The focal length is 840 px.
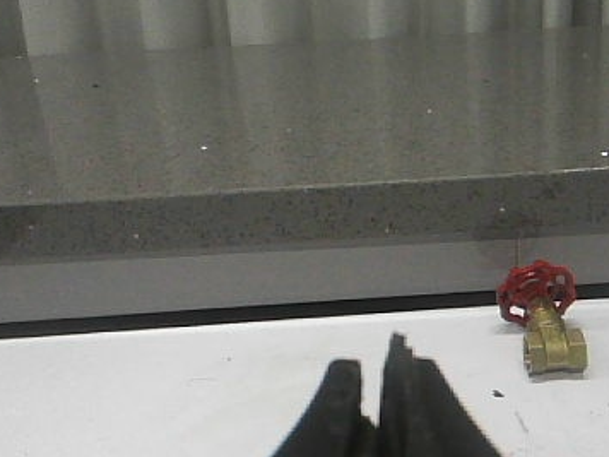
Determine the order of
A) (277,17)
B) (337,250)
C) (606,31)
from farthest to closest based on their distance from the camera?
(277,17)
(606,31)
(337,250)

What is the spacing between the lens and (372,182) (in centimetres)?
55.5

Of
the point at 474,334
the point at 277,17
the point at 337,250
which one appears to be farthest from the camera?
the point at 277,17

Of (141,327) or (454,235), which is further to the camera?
(141,327)

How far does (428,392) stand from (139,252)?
1.624 ft

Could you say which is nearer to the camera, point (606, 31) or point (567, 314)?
point (567, 314)

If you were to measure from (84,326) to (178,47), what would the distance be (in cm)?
68.9

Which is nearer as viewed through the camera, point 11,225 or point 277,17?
point 11,225

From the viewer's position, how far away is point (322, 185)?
1.828 feet

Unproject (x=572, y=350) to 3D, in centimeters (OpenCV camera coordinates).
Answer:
(15.4, 7.0, 47.2)

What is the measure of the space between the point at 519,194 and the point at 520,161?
30 mm

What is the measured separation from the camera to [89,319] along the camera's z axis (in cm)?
60.8

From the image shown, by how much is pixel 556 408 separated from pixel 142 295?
11.56 inches

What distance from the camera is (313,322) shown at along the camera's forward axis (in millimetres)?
574

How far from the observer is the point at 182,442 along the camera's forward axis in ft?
1.51

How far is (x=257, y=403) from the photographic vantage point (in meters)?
0.49

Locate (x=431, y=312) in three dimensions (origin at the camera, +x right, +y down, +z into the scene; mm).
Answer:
(88, 58, 572)

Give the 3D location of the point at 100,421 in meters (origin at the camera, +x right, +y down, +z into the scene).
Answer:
(-0.114, 0.109, 0.488)

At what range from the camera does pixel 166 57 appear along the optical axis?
1133mm

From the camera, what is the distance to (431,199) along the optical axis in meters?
0.55

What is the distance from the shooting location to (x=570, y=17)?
1155 mm

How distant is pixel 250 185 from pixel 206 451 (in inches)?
7.43

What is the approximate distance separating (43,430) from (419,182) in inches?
10.63
